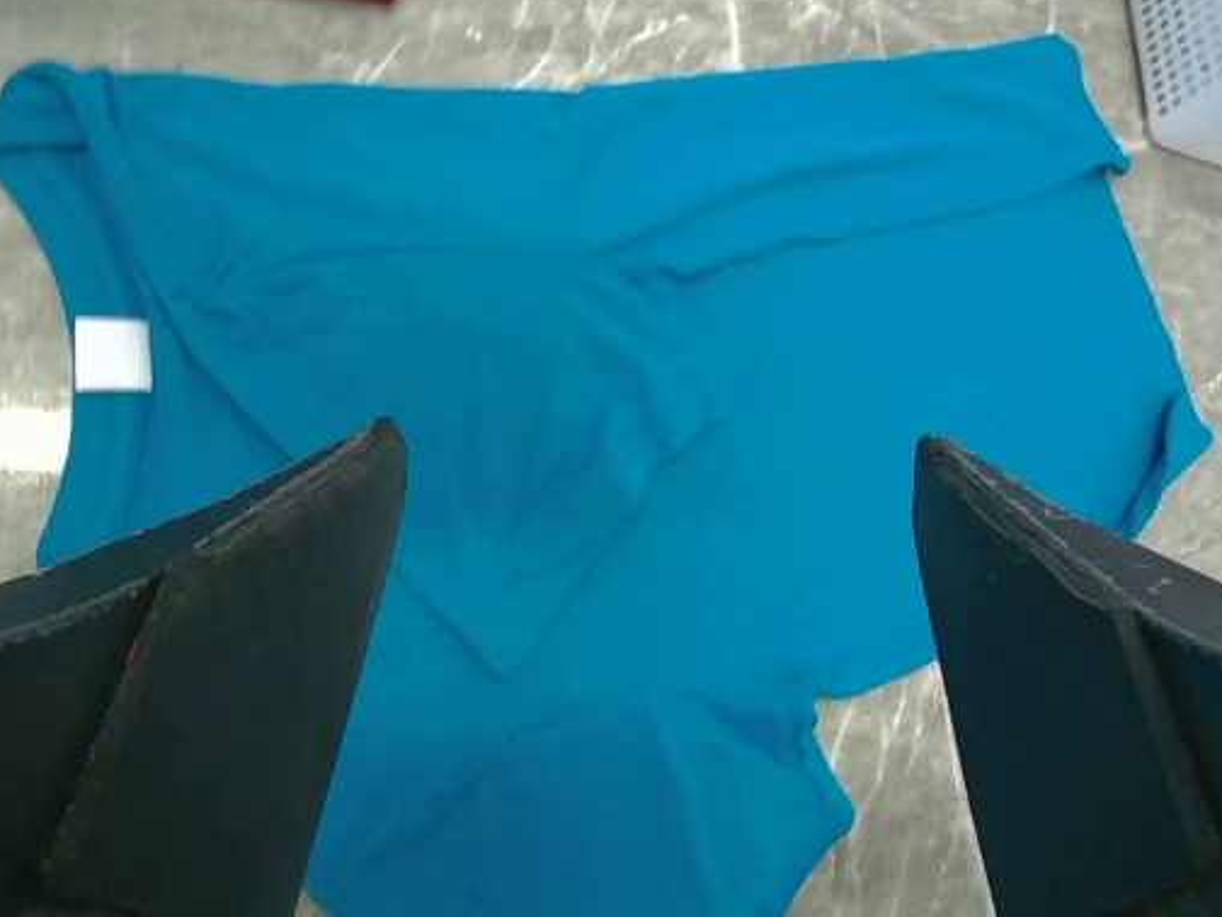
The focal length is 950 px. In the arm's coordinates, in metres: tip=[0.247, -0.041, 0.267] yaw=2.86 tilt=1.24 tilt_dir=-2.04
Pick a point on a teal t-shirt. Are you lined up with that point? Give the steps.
Teal t-shirt: pixel (660, 321)
Where the gripper would land, going straight down: (352, 561)
Error right in the image ≈ 0.126 m
Error up in the image ≈ 0.118 m
Image right, in the arm's axes = (cos(yaw), sin(yaw)) = (cos(2.86), sin(2.86)) = (-0.961, 0.278)
Image up, in the arm's axes = (-sin(yaw), cos(yaw)) = (-0.278, -0.961)
Move = error right × image right + error up × image up = 0.126 × (-0.961, 0.278) + 0.118 × (-0.278, -0.961) = (-0.154, -0.078) m
Target = tip + move = (0.247, -0.041) + (-0.154, -0.078) = (0.093, -0.119) m
Length of the move = √((-0.154)² + (-0.078)²) = 0.173 m
Lined up (within 0.02 m)? 0.173 ≥ 0.02, so no
